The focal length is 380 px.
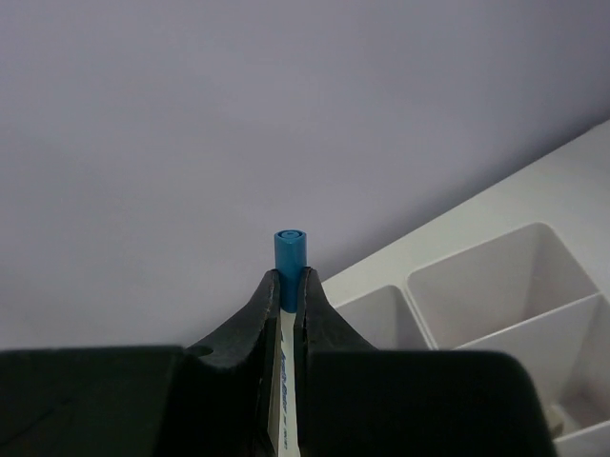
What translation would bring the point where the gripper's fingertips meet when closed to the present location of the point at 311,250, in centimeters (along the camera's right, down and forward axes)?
(1.0, 0.4, 30.6)

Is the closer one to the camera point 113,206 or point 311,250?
point 113,206

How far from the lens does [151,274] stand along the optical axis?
412 mm

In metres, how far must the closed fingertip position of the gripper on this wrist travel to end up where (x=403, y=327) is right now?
0.12

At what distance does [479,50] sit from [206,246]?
359mm

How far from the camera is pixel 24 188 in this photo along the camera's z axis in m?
0.33

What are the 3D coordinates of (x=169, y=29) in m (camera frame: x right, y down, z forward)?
(-0.113, -0.166, 0.306)

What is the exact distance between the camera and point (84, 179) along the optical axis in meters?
0.34

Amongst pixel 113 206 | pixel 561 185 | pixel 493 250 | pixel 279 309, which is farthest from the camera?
pixel 561 185

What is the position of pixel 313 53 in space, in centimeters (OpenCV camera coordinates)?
(0.6, -16.5, 34.7)

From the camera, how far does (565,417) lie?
9.99 inches

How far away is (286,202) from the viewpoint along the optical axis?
41.4 cm

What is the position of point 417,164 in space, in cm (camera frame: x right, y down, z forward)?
(13.0, -7.8, 43.9)

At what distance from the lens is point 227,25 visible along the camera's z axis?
0.32m

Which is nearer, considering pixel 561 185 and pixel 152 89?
pixel 152 89

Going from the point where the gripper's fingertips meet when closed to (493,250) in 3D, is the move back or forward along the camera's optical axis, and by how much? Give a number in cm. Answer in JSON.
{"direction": "forward", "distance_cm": 8.3}

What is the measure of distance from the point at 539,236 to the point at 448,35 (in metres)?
0.25

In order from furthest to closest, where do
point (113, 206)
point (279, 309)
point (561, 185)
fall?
point (561, 185) > point (113, 206) > point (279, 309)

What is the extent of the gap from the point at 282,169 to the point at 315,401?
0.37m

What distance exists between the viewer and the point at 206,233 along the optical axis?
407 mm

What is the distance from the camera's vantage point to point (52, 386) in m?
0.03

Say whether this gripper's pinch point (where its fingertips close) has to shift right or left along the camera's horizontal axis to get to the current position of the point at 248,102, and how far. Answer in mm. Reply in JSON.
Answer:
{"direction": "left", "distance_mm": 50}

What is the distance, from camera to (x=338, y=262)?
47.5cm

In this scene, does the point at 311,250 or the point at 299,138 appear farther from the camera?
the point at 311,250

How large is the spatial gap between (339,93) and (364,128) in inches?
1.84

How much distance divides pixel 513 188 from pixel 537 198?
0.03 meters

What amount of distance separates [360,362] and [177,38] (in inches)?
13.62
